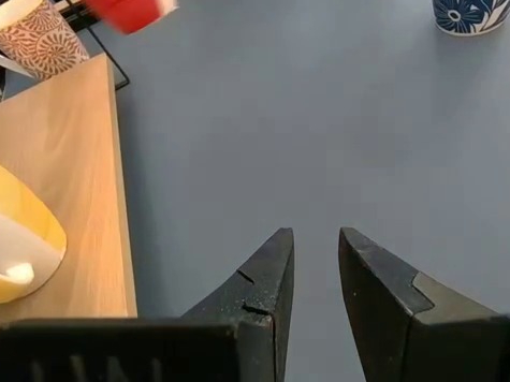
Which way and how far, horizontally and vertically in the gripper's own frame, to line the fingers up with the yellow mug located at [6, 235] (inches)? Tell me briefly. It's 7.2 inches to the left and 1.8 inches down.
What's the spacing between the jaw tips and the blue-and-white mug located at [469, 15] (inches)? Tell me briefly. Around 12.6 inches, I'd say.
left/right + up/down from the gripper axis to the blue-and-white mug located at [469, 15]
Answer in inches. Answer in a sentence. Move the gripper 6.1 inches to the right and 3.7 inches up.
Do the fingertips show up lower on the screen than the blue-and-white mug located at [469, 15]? Yes.
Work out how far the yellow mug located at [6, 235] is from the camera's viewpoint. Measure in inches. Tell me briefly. That's 8.3 inches.
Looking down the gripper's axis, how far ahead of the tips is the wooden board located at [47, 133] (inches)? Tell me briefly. Roughly 10.2 inches ahead of the tips.
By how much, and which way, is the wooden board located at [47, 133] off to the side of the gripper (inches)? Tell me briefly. My estimate is 10.3 inches to the left.
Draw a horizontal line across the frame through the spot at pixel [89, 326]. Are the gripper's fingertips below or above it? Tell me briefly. The gripper's fingertips appear above the spot at pixel [89, 326] in the frame.
